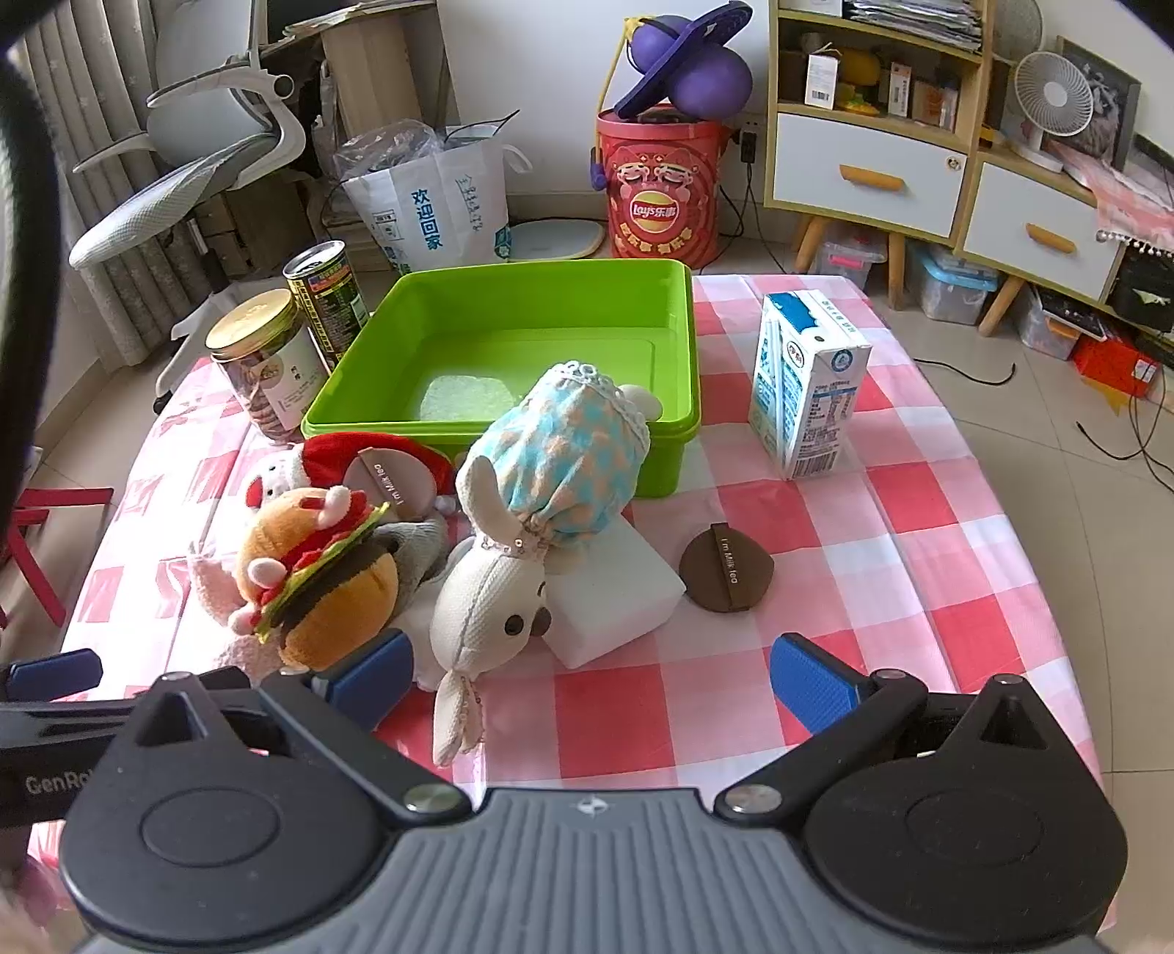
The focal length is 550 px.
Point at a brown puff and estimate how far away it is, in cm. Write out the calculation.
Pixel: (727, 569)
Edges: (685, 547), (764, 596)
Apparent size = sqrt((764 - 685)**2 + (596 - 547)**2) = 93 px
Actual size ~ 5.3 cm
Depth = focal length * actual size / apparent size = 550 * 5.3 / 93 = 31.3 cm
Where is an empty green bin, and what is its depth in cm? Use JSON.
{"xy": [529, 331], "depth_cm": 46.2}
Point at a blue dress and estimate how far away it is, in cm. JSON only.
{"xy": [544, 478], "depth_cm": 21.3}
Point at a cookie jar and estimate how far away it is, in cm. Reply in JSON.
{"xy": [265, 368], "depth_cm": 35.6}
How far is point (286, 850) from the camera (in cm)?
4.2
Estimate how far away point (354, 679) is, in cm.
9.7
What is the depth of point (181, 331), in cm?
110.5
